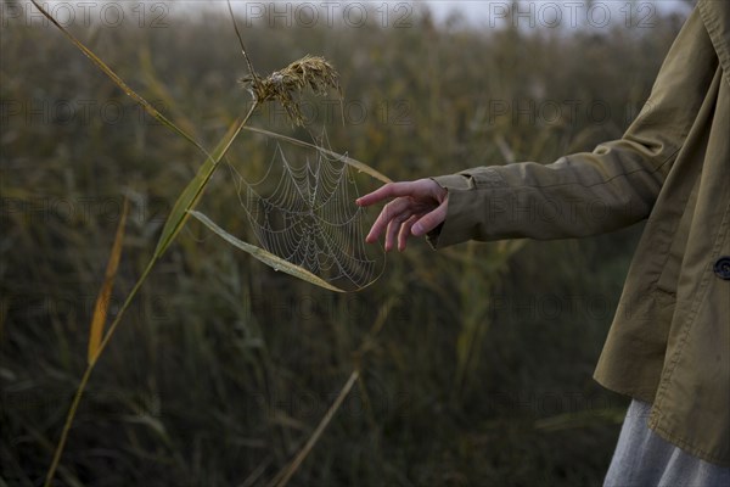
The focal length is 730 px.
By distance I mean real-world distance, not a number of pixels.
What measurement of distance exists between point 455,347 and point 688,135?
5.34 ft

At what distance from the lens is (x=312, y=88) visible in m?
1.20

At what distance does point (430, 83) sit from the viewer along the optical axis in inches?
141

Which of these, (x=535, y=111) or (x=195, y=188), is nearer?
(x=195, y=188)

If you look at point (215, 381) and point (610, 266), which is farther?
point (610, 266)

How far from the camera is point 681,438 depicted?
3.88 feet

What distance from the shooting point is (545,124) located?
358cm

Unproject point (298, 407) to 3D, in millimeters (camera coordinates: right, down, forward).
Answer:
(-229, 565, 2516)

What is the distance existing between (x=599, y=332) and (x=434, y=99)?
1166mm

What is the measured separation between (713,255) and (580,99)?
3.33m

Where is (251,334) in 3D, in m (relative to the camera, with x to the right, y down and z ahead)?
(-0.39, 0.31, 2.47)

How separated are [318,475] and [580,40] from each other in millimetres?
3568

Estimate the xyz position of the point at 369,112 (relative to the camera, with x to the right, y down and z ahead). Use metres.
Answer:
(0.02, -0.62, 3.45)

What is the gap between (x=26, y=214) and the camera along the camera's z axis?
2869mm

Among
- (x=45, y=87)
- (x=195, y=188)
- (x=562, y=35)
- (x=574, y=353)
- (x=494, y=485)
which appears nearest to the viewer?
(x=195, y=188)

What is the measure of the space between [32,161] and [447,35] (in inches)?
101

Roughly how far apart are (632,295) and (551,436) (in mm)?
1326

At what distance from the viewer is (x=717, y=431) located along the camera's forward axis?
45.0 inches

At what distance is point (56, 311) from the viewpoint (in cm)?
271

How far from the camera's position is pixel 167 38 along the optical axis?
16.1 ft

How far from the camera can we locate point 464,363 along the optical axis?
257cm

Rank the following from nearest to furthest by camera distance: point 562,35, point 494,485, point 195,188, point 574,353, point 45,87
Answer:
point 195,188 → point 494,485 → point 574,353 → point 45,87 → point 562,35

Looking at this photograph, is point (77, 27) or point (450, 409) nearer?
point (450, 409)
